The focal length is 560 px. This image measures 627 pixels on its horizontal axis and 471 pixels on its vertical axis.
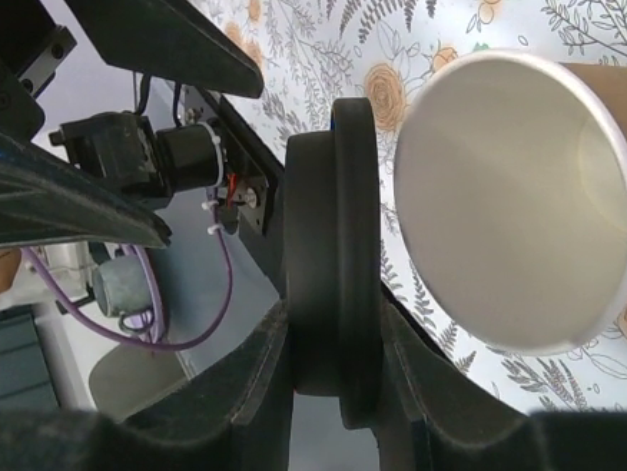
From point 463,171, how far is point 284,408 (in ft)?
0.40

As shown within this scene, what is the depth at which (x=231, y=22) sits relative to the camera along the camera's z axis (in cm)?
49.2

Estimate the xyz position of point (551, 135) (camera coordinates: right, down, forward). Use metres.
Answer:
(0.091, -0.038, 0.210)

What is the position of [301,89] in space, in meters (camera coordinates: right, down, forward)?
(-0.009, -0.107, 0.415)

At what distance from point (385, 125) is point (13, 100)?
203 mm

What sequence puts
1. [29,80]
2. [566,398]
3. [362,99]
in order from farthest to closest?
[566,398]
[29,80]
[362,99]

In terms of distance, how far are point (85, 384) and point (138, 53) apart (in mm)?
2745

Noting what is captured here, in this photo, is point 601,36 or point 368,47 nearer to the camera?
point 601,36

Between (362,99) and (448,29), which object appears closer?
(362,99)

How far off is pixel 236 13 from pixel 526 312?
397 millimetres

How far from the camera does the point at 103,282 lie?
2.836 ft

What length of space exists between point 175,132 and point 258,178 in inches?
3.75

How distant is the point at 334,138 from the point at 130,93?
0.77 metres

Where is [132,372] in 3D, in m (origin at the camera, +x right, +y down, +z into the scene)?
(-0.796, 0.607, 2.512)

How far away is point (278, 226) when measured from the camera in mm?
506

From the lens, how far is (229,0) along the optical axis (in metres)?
0.48

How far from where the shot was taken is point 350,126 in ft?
0.41

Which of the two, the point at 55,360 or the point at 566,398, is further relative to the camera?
the point at 55,360

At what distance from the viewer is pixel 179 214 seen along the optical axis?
767 mm

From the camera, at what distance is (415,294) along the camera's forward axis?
13.89 inches

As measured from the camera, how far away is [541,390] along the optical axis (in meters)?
0.28

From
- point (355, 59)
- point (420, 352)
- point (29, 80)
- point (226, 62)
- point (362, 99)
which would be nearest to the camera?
point (420, 352)

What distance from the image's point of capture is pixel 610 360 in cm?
24.1
